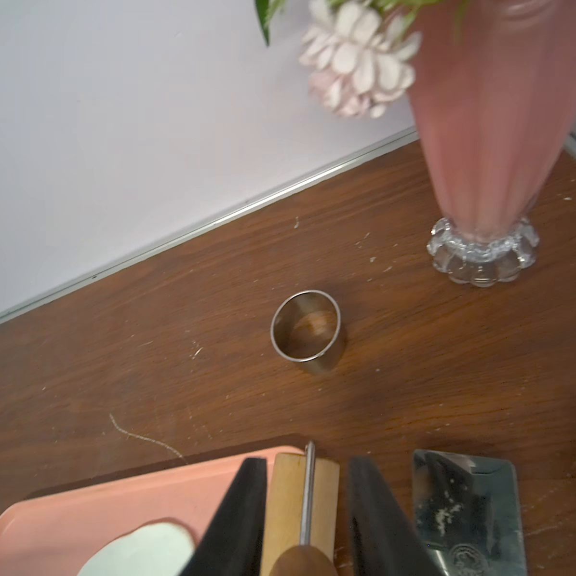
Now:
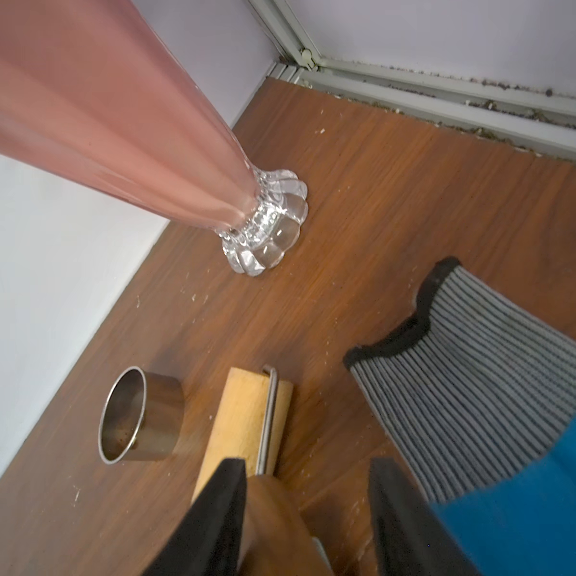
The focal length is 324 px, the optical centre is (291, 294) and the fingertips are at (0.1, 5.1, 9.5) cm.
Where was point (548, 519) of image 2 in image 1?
out of view
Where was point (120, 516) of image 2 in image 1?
[254, 393]
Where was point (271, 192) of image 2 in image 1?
[517, 231]
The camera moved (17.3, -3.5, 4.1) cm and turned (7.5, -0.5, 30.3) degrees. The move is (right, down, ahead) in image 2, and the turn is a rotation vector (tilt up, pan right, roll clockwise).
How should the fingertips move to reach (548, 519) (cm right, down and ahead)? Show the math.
Match in image 1: out of view, so can't triangulate
Estimated depth ≈ 9.7 cm
Right of the camera ≈ 7.6 cm
Down from the camera ≈ 6.3 cm
Offset = (right, down, depth) - fingertips = (7.6, 6.3, 9.7) - (0.1, 5.1, 9.5) = (7.5, 1.2, 0.2) cm
If I closed now, would that point be between the fingertips? no
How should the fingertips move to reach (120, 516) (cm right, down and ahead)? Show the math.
Match in image 1: (254, 393)
Lens distortion: small
With the camera's turn undone = (254, 393) rotated by (-7.5, 0.5, -30.3) degrees = (324, 444)
Shift in x = 324 - 120 = 204 px
Pixels from centre = 324 - 291 = 33 px
Depth = (focal length × move right - pixels from centre × move ahead) / shift = (324 × 17.3 - 33 × 4.1) / 204 = (5605.2 - 135.3) / 204 = 5469.9 / 204 = 26.8 cm
Right of the camera ≈ -14.3 cm
Down from the camera ≈ 17.1 cm
Offset = (right, down, depth) - fingertips = (-14.3, 17.1, 26.8) - (0.1, 5.1, 9.5) = (-14.4, 12.0, 17.3) cm
If I closed now, would that point be between the fingertips? no
